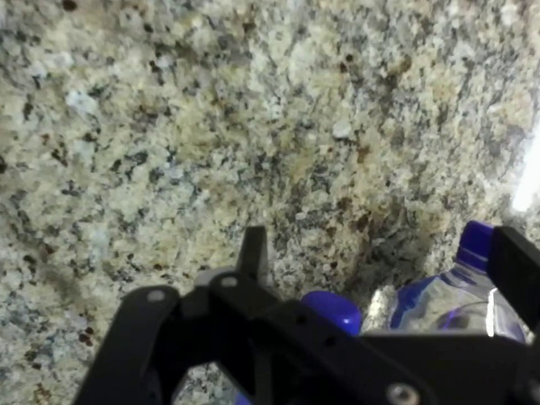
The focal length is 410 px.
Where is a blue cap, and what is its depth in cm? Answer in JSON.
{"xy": [474, 243], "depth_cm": 20.3}
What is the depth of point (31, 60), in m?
0.177
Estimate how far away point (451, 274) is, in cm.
21.5
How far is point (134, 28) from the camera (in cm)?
18.2
